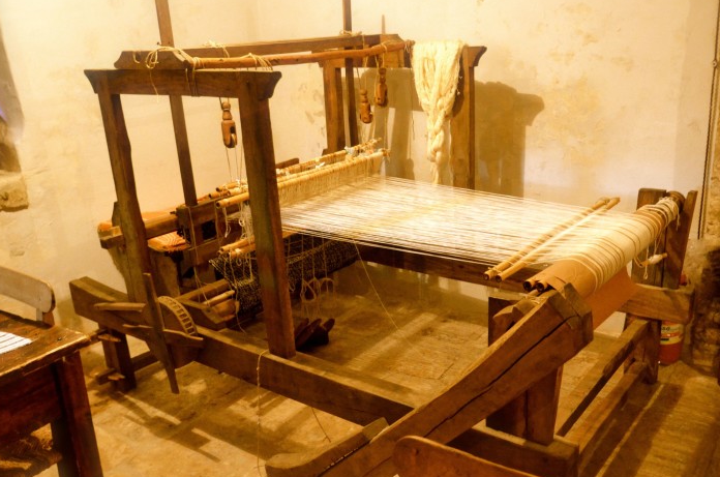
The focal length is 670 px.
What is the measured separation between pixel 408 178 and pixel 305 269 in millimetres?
1080

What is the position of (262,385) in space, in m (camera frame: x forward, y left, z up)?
(2.63, 0.38, -0.58)

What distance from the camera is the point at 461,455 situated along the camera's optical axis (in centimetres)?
127

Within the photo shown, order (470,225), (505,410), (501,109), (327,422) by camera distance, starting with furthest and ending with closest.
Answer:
(501,109) > (327,422) > (470,225) > (505,410)

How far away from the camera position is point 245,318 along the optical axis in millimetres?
3810

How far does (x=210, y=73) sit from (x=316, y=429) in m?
1.65

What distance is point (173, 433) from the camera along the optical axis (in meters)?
3.13

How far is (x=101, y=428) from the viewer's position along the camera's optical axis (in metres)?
3.19

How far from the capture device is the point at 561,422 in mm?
2554

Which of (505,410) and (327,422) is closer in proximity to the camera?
(505,410)

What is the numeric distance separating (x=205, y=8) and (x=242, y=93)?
2.50 m

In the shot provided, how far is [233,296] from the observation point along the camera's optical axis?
333 cm

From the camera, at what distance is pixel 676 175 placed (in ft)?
10.8

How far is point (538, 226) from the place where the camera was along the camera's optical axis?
2.50 meters

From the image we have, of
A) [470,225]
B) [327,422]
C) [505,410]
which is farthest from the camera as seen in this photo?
[327,422]

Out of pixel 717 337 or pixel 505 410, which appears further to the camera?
pixel 717 337

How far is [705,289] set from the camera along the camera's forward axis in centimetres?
323

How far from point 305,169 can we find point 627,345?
5.34 ft

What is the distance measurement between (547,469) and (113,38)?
3.38 meters

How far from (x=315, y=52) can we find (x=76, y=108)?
1.51 metres

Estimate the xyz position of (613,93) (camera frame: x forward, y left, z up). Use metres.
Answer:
(3.37, -1.30, 0.74)

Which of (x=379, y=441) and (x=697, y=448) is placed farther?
(x=697, y=448)

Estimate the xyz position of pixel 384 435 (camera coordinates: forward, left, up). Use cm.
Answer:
(209, -8, -63)
